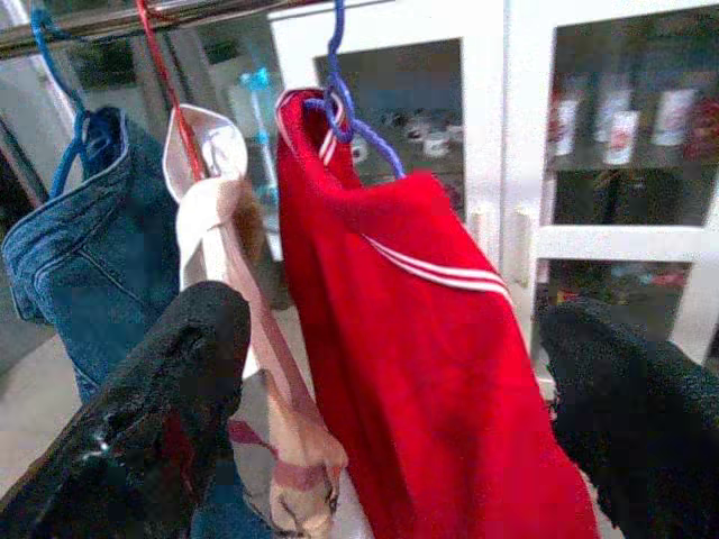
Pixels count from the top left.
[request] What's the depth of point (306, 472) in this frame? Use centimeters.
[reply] Depth: 23.5 centimeters.
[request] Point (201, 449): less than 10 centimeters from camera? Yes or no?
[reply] yes
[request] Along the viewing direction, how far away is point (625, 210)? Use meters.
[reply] Close to 0.808 meters.
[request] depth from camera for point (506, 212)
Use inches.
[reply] I'd estimate 32.7 inches.
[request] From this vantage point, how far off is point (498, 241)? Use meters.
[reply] Somewhere near 0.866 meters.
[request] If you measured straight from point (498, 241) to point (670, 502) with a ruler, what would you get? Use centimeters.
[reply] 83.3 centimeters
